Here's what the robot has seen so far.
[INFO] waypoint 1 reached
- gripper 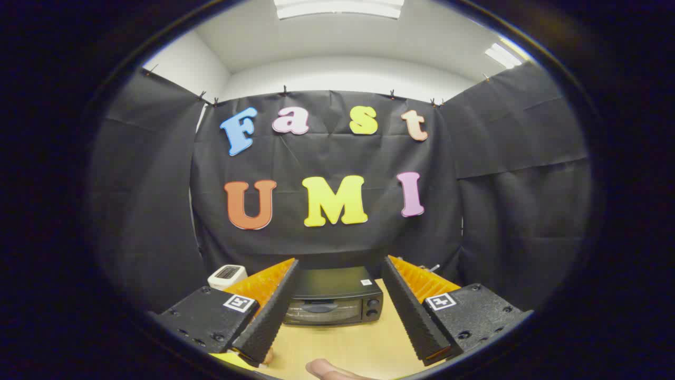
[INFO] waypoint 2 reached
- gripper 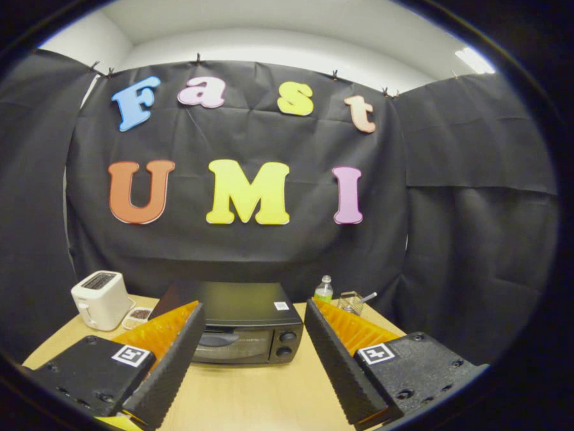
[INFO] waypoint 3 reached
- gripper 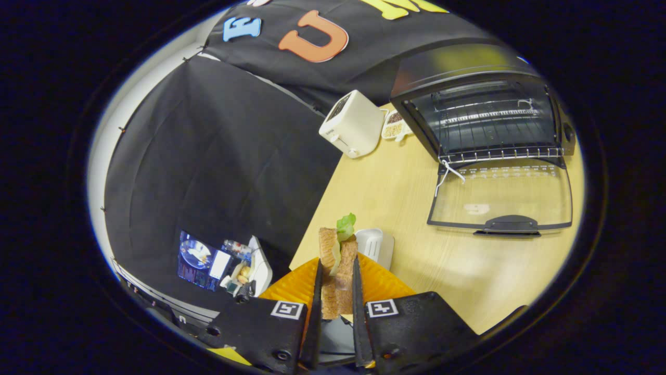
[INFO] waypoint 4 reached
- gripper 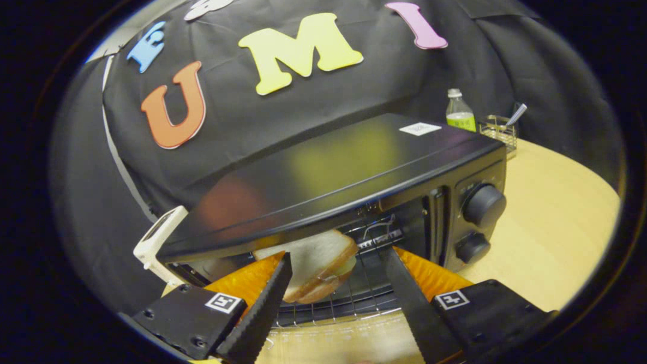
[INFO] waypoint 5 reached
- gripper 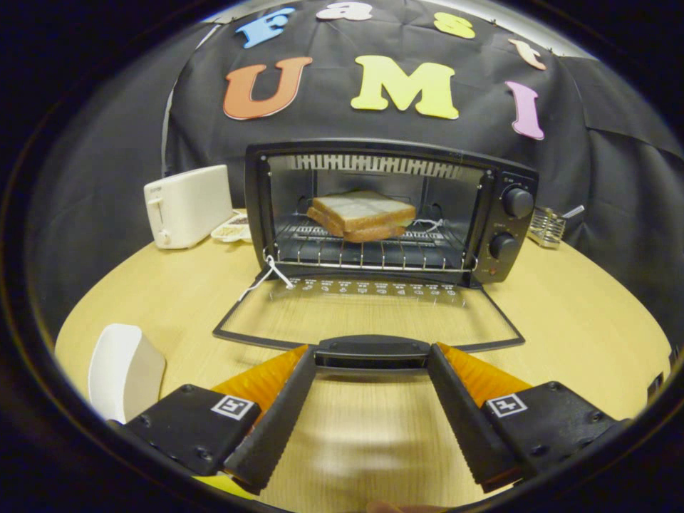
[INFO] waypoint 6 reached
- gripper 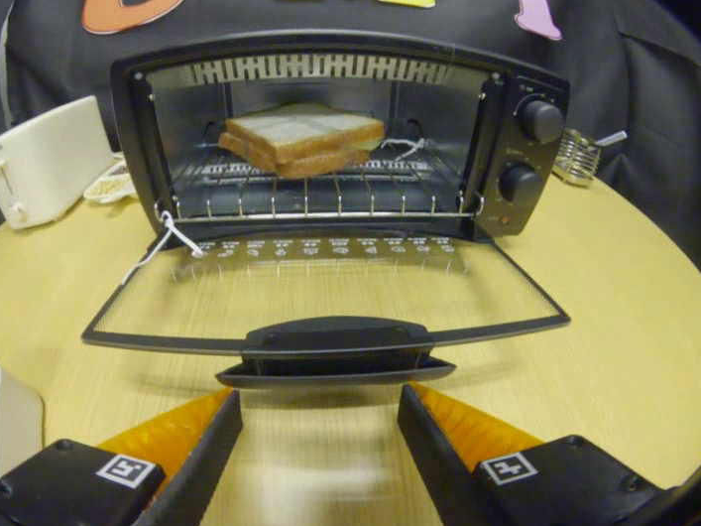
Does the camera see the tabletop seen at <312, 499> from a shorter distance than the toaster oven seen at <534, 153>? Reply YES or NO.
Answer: YES
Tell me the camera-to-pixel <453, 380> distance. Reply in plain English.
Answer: About 17.4 cm.
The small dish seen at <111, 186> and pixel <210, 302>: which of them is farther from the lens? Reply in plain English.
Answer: The small dish seen at <111, 186> lies farther out.
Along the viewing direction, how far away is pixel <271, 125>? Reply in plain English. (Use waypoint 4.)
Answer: I'd estimate 52.6 cm.
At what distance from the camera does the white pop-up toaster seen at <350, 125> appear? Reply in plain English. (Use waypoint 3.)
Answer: Looks like 40.8 cm.
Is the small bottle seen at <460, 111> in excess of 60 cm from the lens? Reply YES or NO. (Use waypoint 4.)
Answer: NO
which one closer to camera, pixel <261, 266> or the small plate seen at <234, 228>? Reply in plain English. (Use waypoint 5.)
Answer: Pretty sure it's pixel <261, 266>.
